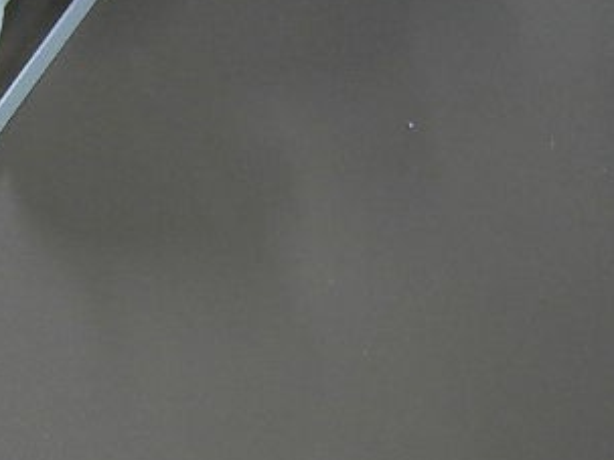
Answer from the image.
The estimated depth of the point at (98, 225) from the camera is 39.6cm.
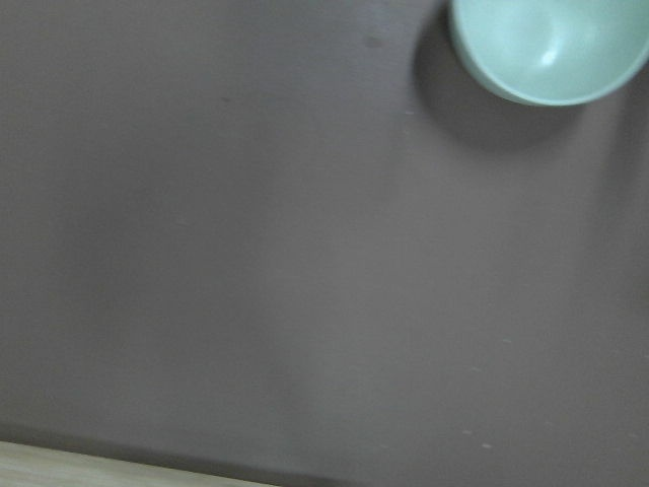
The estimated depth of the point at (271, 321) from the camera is 34.8cm.
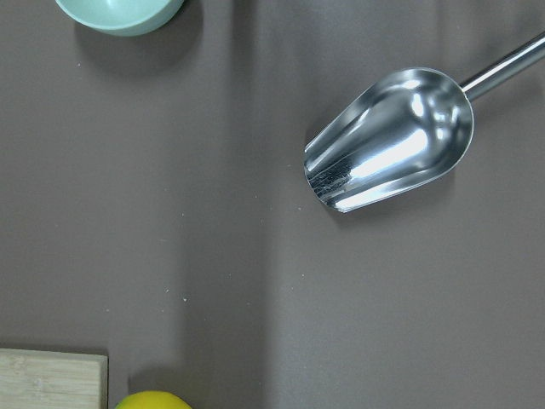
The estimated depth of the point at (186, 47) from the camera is 39.4cm.
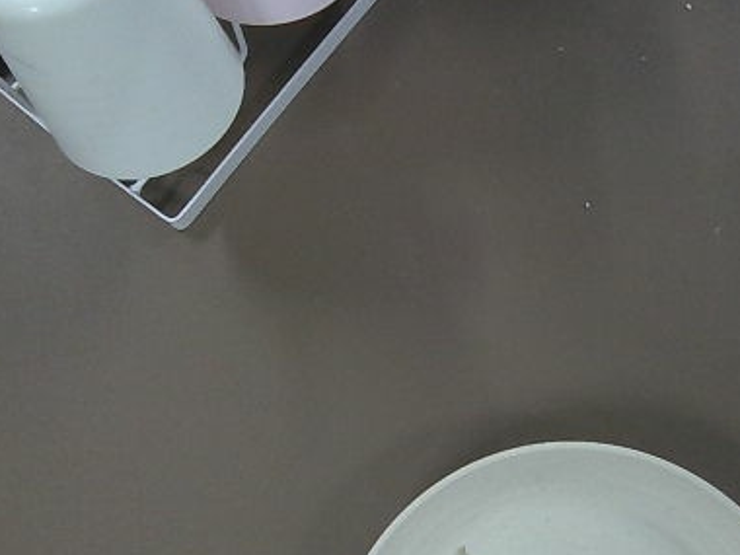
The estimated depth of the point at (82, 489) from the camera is 40.8cm.
